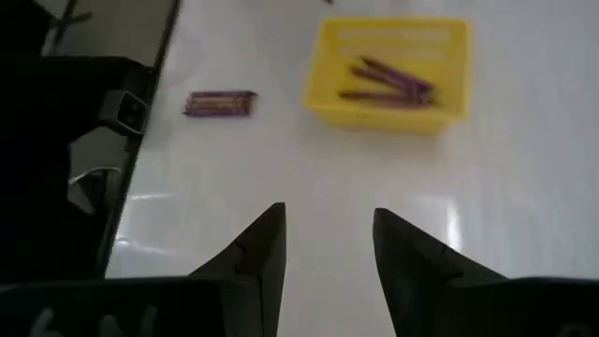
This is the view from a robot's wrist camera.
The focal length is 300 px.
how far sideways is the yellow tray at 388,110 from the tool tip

6.7 cm to the right

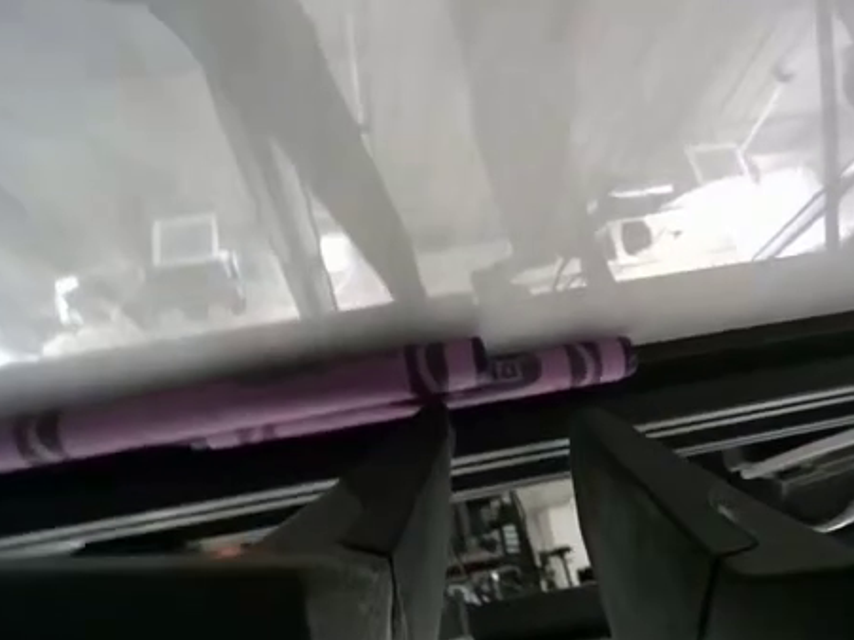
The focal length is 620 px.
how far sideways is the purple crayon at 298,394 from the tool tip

3.6 cm to the left

